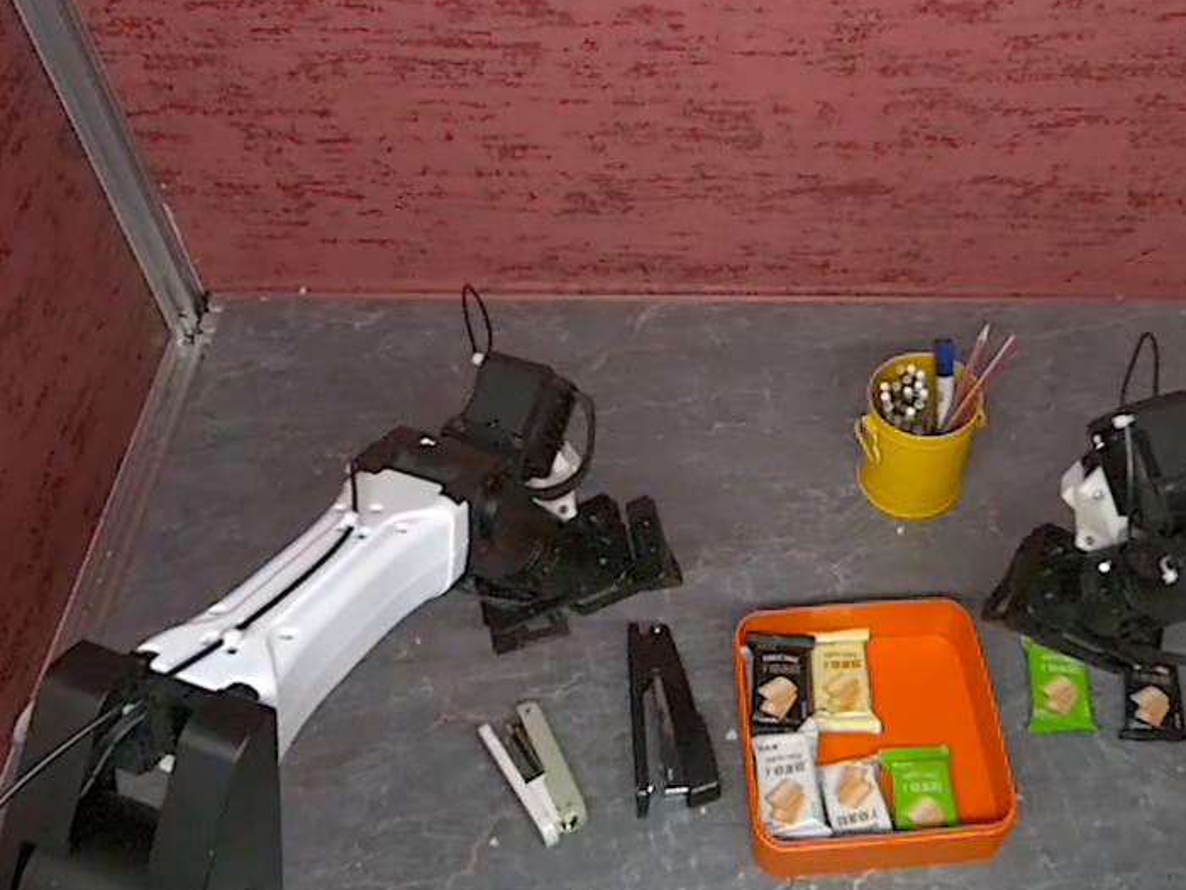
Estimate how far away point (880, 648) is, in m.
0.983
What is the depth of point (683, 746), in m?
0.914
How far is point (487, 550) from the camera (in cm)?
67.7
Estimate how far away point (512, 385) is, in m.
0.737
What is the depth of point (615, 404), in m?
1.171
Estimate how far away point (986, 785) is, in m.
0.920
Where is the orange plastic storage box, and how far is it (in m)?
(873, 728), 0.940 m
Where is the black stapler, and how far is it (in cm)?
(673, 753), 91.3 cm
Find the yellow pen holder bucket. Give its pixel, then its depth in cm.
(908, 475), 104.1 cm
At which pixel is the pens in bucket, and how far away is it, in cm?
(937, 399), 104.5 cm
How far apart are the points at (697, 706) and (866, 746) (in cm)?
13.2
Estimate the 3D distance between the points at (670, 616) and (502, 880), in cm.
24.3
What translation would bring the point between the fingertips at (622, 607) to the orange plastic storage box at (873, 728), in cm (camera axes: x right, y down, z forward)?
18.9, 9.9, 4.4
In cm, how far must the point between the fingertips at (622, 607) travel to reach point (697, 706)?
10.9
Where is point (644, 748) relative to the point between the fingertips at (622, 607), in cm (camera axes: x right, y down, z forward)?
1.5, 10.8, 2.0
